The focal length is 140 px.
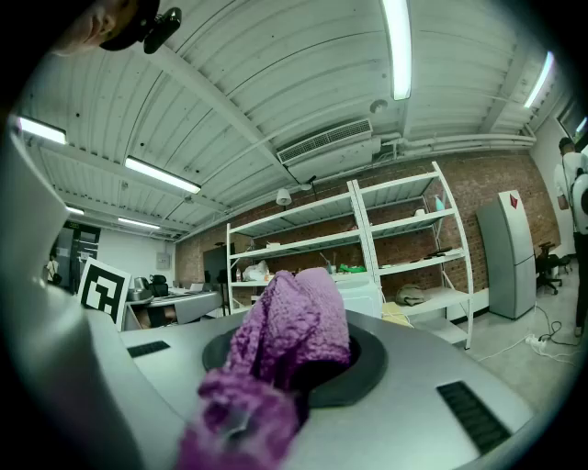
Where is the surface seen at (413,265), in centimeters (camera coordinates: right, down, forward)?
(110.2, 27.6, 105.6)

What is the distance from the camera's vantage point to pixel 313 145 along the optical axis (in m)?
1.63

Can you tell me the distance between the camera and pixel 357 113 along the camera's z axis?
1388 millimetres

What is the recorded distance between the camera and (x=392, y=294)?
5.245 ft

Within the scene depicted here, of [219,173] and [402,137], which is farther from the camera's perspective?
[219,173]

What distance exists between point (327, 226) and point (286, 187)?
1.06 m

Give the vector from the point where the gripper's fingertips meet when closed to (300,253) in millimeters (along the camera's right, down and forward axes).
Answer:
(81, 237, 2160)

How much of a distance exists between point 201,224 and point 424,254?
5.25 m

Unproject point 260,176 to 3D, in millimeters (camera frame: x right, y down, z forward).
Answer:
(-687, -1143, 2481)

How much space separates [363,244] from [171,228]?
5.54m

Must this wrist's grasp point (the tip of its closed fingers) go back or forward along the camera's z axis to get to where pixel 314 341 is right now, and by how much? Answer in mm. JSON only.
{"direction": "back", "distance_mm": 59}

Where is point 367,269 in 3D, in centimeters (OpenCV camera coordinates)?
(67.8, 31.8, 122.6)

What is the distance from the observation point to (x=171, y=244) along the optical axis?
4409 millimetres

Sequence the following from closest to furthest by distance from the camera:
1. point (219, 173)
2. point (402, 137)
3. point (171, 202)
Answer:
point (402, 137)
point (219, 173)
point (171, 202)

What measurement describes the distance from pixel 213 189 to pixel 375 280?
3211 millimetres

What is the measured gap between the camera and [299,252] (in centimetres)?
227.3

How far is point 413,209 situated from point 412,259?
0.72m

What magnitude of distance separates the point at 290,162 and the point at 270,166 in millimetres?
522

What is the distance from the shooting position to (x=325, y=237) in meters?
1.45

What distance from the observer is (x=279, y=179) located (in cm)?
264.2

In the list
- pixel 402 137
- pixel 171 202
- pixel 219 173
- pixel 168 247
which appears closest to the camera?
pixel 402 137

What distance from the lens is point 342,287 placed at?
2.663 feet

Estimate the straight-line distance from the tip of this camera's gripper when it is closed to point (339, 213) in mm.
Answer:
2049

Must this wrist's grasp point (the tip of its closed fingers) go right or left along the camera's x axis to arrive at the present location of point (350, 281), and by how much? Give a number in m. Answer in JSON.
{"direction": "right", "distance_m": 0.417}

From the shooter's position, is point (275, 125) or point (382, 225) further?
point (275, 125)

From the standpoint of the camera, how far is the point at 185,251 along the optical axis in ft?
13.22
